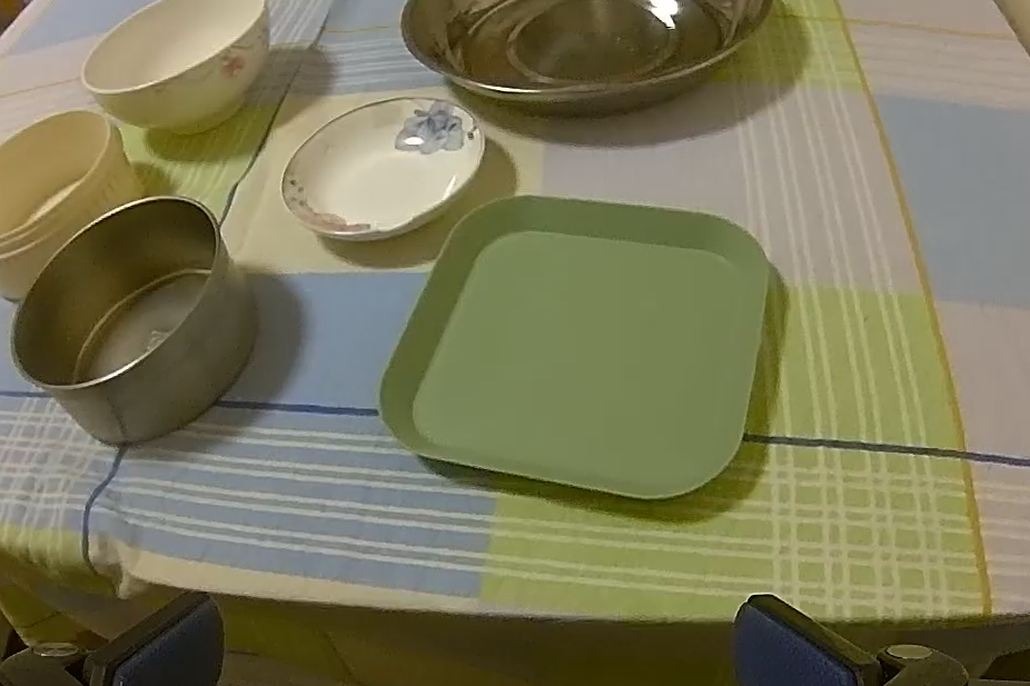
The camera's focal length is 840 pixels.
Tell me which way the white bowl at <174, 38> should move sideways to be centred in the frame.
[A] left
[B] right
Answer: B
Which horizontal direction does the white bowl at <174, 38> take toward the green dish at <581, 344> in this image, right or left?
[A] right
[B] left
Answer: A
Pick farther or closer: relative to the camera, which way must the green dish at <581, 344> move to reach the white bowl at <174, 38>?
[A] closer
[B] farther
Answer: B
